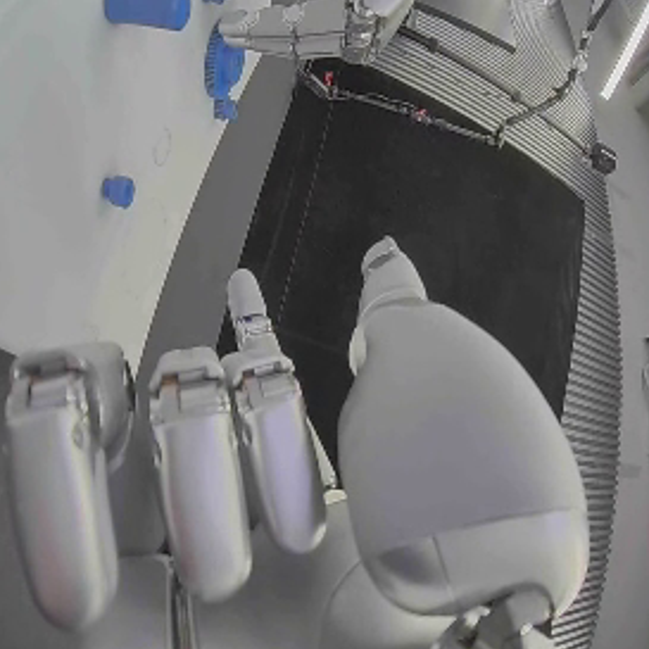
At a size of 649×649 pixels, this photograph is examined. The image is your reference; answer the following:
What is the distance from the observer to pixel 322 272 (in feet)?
3.122

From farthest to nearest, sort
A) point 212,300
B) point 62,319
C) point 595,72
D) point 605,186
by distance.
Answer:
point 595,72
point 605,186
point 212,300
point 62,319

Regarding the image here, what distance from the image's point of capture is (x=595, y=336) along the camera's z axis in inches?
44.91

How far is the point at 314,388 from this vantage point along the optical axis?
0.911m

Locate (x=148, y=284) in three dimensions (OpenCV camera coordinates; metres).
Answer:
(-0.147, -0.026, 0.246)

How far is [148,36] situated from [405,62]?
115.2 cm

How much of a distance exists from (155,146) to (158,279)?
0.328 ft

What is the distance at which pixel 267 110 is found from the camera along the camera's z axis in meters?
0.510

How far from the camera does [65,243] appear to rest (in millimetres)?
120

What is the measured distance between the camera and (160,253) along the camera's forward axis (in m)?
0.254

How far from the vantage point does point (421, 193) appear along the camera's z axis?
1013 millimetres

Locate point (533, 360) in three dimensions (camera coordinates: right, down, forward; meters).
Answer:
(0.755, 0.109, 1.004)

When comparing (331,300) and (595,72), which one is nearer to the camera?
(331,300)

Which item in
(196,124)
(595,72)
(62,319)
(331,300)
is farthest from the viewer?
(595,72)

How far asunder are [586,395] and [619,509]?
2.071 feet

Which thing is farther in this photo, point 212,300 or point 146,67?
point 212,300

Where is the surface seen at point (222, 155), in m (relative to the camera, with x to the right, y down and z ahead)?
(-0.124, -0.160, 0.353)

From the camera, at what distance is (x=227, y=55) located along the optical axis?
0.234 meters

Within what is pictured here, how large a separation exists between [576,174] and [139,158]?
1803 mm

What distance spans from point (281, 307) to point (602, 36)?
4.004 m

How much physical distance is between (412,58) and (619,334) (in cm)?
145.1

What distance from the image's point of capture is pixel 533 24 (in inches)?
75.40
